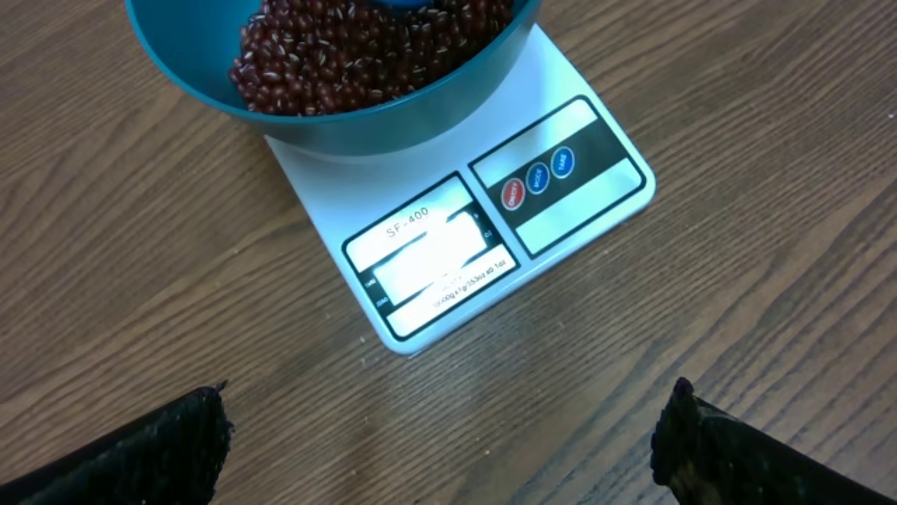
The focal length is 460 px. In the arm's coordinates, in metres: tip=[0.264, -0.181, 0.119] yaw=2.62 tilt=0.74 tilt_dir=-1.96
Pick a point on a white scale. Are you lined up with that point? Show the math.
White scale: pixel (450, 216)
Spot straight below the gripper: (478, 398)
Offset right in the picture ≈ -0.012 m
Offset up in the picture ≈ 0.083 m
Picture right, in the arm's axes = (cos(yaw), sin(yaw)) = (cos(2.62), sin(2.62)) = (-0.867, 0.498)
Picture up, in the arm's axes = (-sin(yaw), cos(yaw)) = (-0.498, -0.867)
Move = offset right × picture right + offset up × picture up = -0.012 × (-0.867, 0.498) + 0.083 × (-0.498, -0.867) = (-0.031, -0.078) m
New position = tip + move = (0.264, -0.181) + (-0.031, -0.078) = (0.233, -0.259) m
Length of the move = √((-0.031)² + (-0.078)²) = 0.084 m
Lined up (within 0.02 m)? 0.084 ≥ 0.02, so no
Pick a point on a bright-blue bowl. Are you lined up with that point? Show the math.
Bright-blue bowl: pixel (188, 28)
Spot straight below the gripper: (478, 398)
Offset right in the picture ≈ -0.117 m
Offset up in the picture ≈ 0.150 m
Picture right, in the arm's axes = (cos(yaw), sin(yaw)) = (cos(2.62), sin(2.62)) = (-0.867, 0.498)
Picture up, in the arm's axes = (-sin(yaw), cos(yaw)) = (-0.498, -0.867)
Move = offset right × picture right + offset up × picture up = -0.117 × (-0.867, 0.498) + 0.150 × (-0.498, -0.867) = (0.027, -0.188) m
New position = tip + move = (0.264, -0.181) + (0.027, -0.188) = (0.291, -0.369) m
Length of the move = √(0.027² + (-0.188)²) = 0.190 m
Lined up (within 0.02 m)? 0.190 ≥ 0.02, so no
